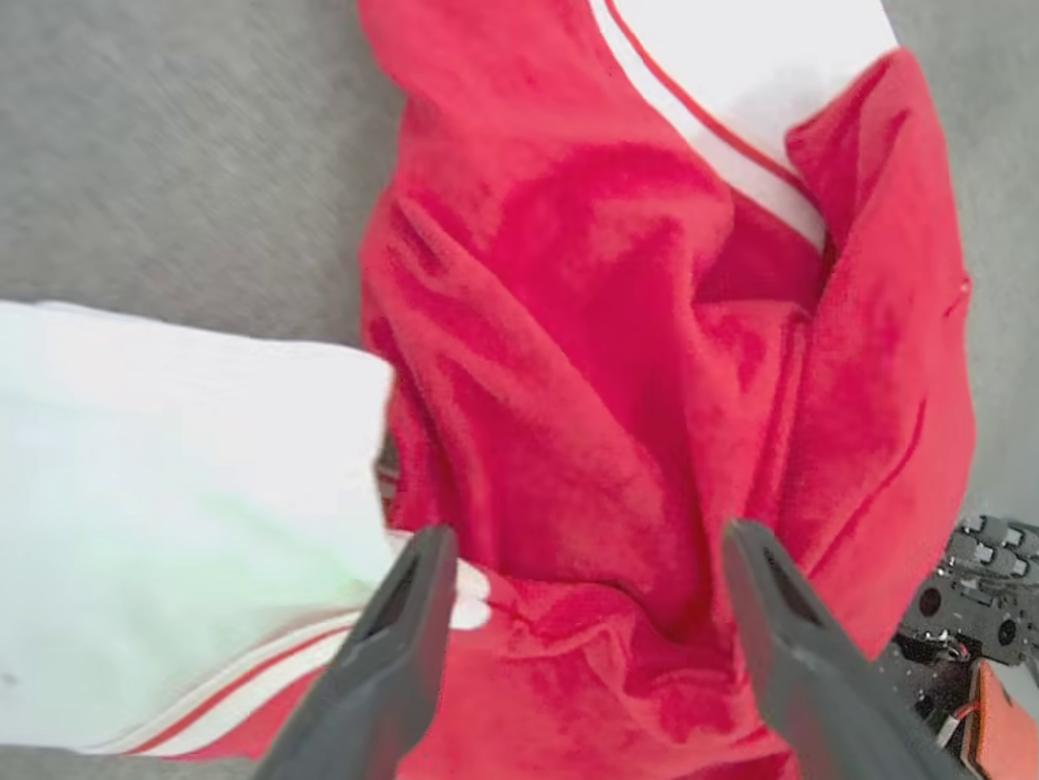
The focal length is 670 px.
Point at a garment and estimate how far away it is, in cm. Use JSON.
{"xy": [669, 286], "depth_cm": 15.5}
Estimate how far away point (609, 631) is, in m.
0.159
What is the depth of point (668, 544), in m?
0.161
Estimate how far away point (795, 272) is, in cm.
20.7
